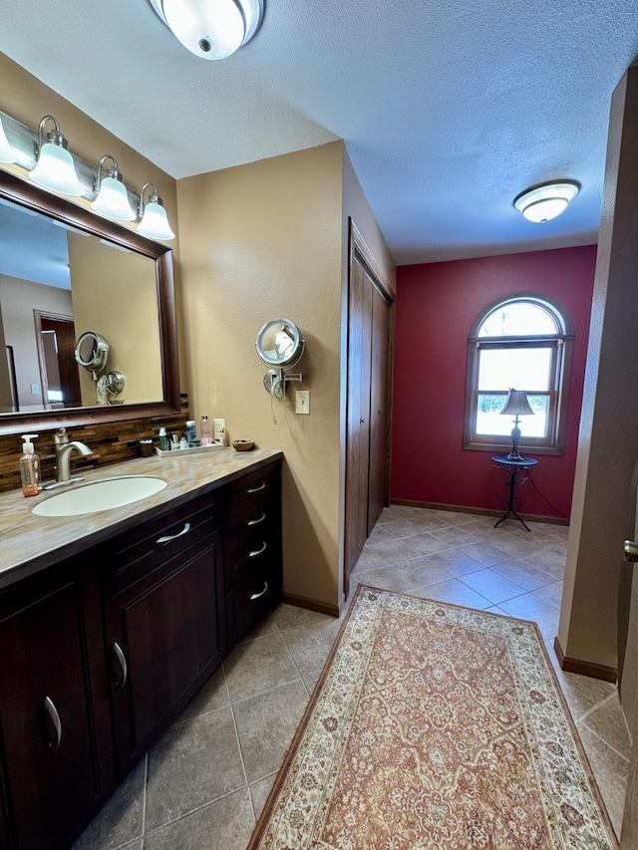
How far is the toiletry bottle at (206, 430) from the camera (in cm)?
199.6
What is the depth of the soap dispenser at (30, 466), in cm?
121.3
